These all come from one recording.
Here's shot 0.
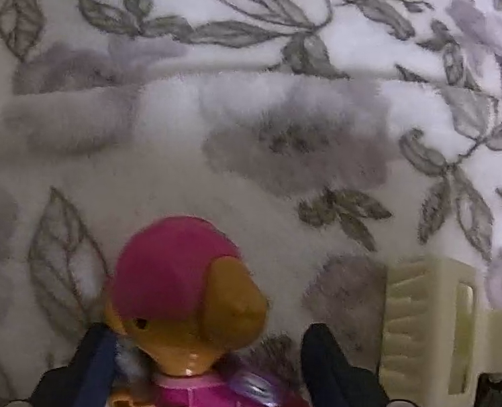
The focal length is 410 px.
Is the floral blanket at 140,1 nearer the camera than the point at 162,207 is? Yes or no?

no

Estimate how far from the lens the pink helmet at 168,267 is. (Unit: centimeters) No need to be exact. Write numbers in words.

nine centimetres

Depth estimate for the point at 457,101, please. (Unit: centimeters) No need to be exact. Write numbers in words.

sixteen centimetres

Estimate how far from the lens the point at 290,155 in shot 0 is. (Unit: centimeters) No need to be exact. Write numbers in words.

fifteen centimetres

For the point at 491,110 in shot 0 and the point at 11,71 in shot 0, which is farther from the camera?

the point at 491,110 in shot 0

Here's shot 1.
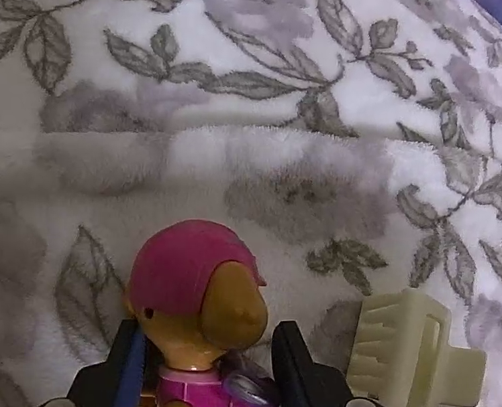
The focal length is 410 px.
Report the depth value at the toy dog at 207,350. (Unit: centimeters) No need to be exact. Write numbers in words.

ten centimetres

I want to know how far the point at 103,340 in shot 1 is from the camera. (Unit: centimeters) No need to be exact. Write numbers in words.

twelve centimetres

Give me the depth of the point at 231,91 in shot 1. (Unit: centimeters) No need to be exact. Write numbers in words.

seventeen centimetres

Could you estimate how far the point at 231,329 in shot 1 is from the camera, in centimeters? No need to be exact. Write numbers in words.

ten centimetres

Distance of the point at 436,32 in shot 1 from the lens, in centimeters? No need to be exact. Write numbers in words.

twenty-three centimetres

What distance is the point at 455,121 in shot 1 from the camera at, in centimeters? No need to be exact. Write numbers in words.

twenty-one centimetres

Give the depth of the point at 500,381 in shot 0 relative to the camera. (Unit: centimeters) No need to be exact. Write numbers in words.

twelve centimetres

